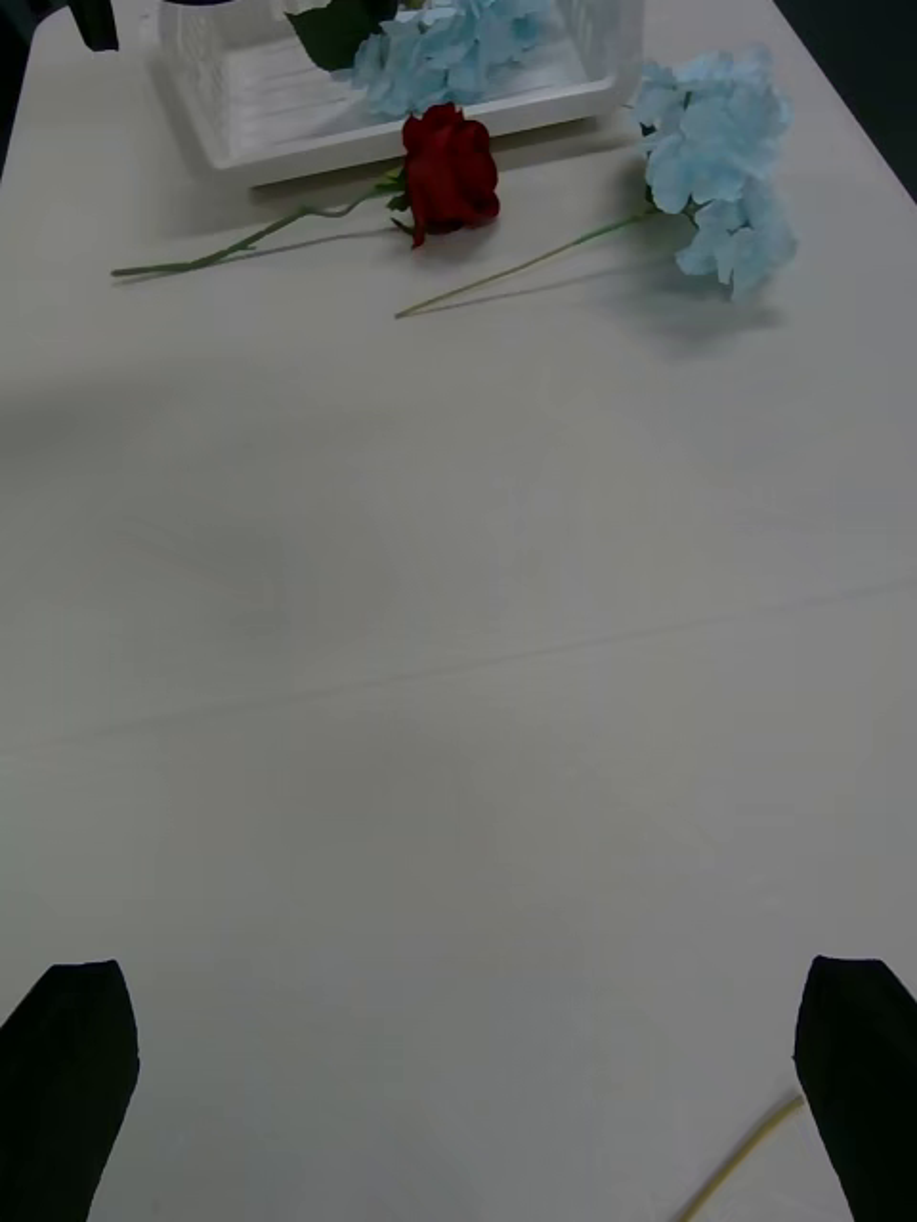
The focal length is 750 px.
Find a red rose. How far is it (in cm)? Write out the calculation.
Position in the image: (451, 167)
Opposite edges: (405, 179), (495, 165)
Size in the image = sqrt((495 - 405)^2 + (179 - 165)^2) = 91 px
True size ≈ 6.8 cm
Depth = focal length * true size / size in the image = 750 * 6.8 / 91 = 56.0 cm
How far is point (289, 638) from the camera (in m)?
0.435
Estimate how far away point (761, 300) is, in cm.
51.2
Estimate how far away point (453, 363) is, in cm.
51.8
